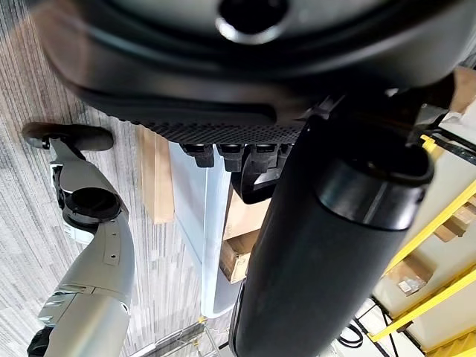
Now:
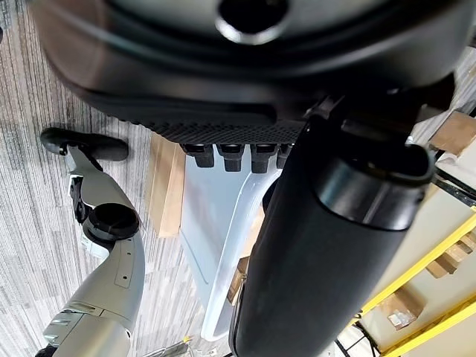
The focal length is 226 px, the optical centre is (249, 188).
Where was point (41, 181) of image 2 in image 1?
[31, 178]
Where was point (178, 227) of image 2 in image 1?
[172, 212]
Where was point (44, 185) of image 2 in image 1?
[36, 182]
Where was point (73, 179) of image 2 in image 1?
[53, 169]
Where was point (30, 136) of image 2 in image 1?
[12, 133]
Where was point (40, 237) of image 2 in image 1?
[41, 233]
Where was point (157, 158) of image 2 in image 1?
[141, 142]
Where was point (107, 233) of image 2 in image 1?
[88, 217]
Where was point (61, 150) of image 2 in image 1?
[44, 144]
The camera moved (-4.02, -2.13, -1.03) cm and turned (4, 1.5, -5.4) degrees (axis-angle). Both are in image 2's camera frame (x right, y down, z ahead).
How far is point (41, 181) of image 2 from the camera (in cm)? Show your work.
Match in image 1: (31, 178)
Lens distortion: small
Corrected for the turn = (31, 178) rotated by (-4, -1.5, 5.4) degrees = (21, 172)
Disparity in x = 21 - 41 = -20 px
Pixels from centre = 21 - 249 = -228 px
Depth = (focal length × move right - pixels from centre × move ahead) / disparity = (226 × (-4.02) - (-228) × (-1.03)) / (-20) = (-908.52 - 234.84) / (-20) = -1143.36 / (-20) = 57.2 cm
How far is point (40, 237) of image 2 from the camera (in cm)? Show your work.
Match in image 1: (41, 233)
Lens distortion: small
Corrected for the turn = (41, 233) rotated by (-4, -1.5, 5.4) degrees = (23, 230)
Disparity in x = 23 - 40 = -17 px
Pixels from centre = 23 - 249 = -226 px
Depth = (focal length × move right - pixels from centre × move ahead) / disparity = (226 × (-4.02) - (-226) × (-1.03)) / (-17) = (-908.52 - 232.78) / (-17) = -1141.3 / (-17) = 67.1 cm
